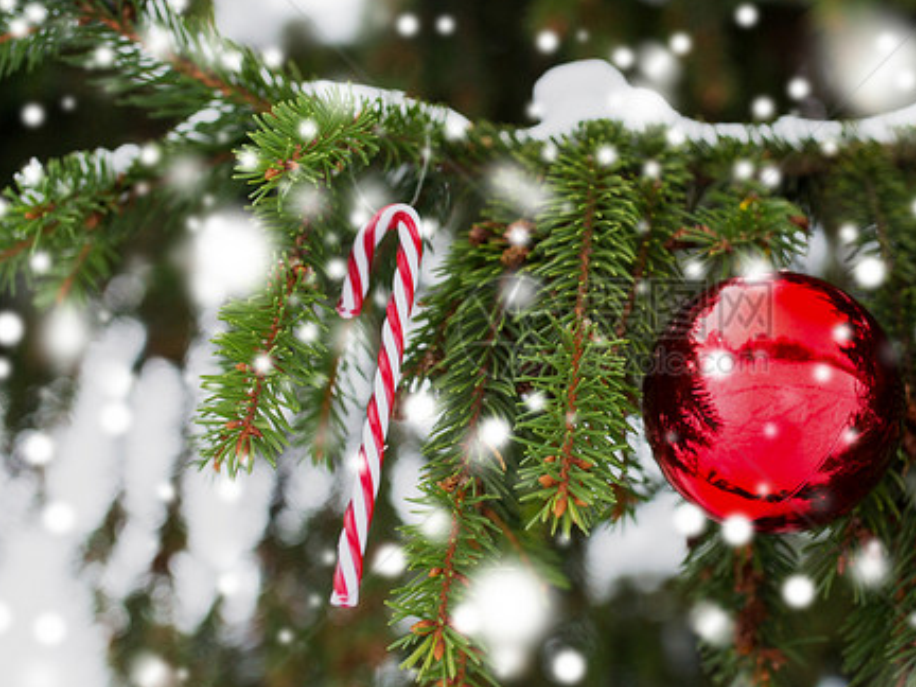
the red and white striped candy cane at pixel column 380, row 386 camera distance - 35.7 cm
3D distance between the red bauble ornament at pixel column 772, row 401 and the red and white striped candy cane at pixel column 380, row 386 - 12.2 cm
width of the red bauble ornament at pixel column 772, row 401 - 8.0 cm
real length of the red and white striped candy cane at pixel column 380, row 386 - 12.8 cm
